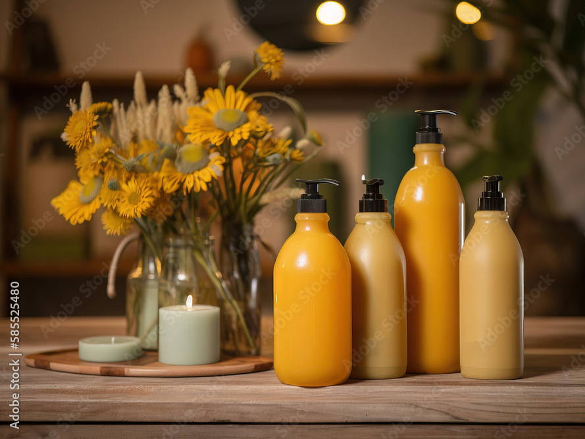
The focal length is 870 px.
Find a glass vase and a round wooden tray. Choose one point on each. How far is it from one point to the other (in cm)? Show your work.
Glass vase: at (239, 291), depth ≈ 93.8 cm
Round wooden tray: at (142, 366), depth ≈ 87.2 cm
Gap in the image plane ≈ 11.4 cm
Depth gap = 93.8 − 87.2 = 6.6 cm
Distance = √(gap in the image plane² + depth gap²) = √(11.4² + 6.6²) = 13.2 cm
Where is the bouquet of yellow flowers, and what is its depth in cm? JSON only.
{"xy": [183, 157], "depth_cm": 86.4}
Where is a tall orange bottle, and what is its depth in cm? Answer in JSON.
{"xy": [431, 252], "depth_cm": 84.2}
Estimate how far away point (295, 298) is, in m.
0.790
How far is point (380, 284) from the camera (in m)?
0.814
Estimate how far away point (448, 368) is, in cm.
85.1
